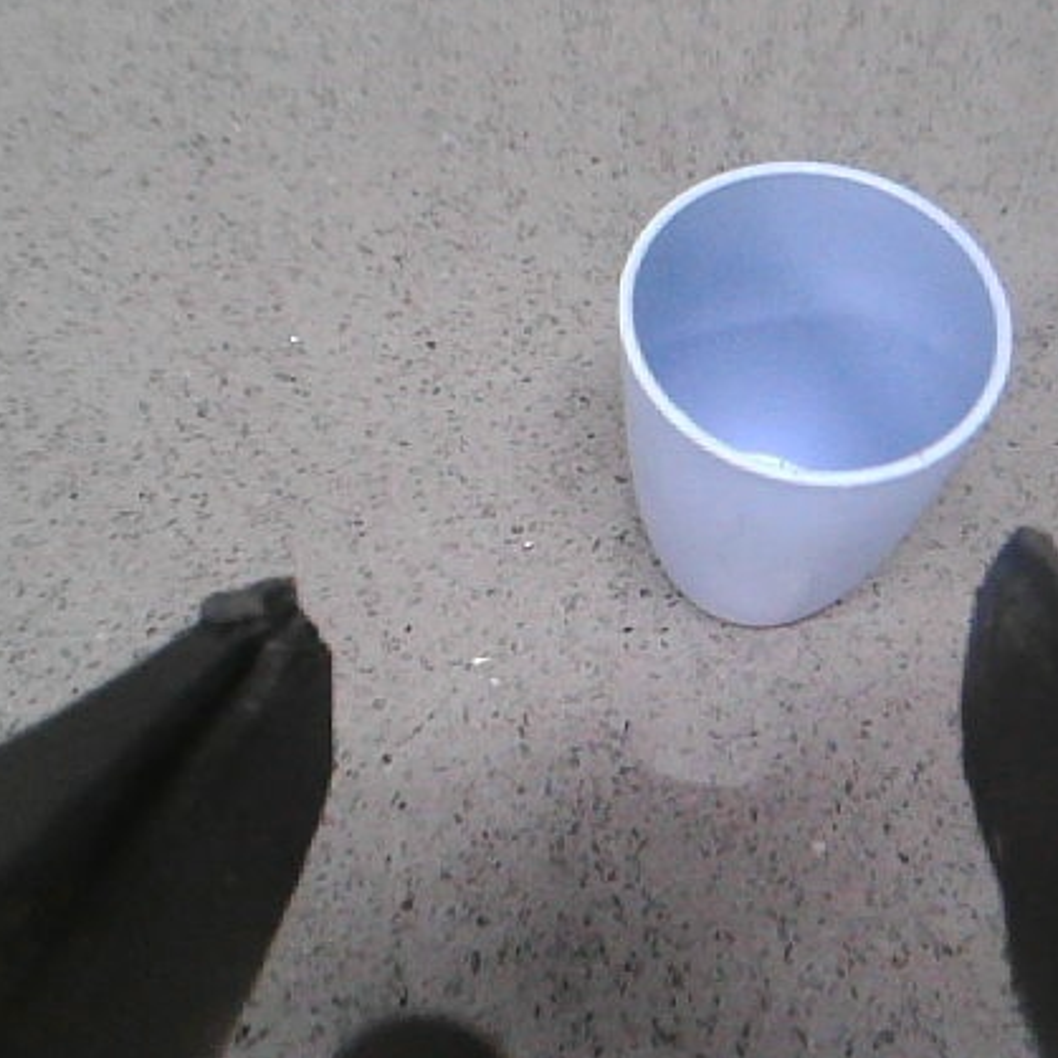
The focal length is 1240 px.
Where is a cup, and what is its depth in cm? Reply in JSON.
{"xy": [818, 327], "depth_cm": 30.5}
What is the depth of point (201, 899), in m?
0.087
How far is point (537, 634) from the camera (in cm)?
31.8
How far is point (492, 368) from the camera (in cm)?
36.0
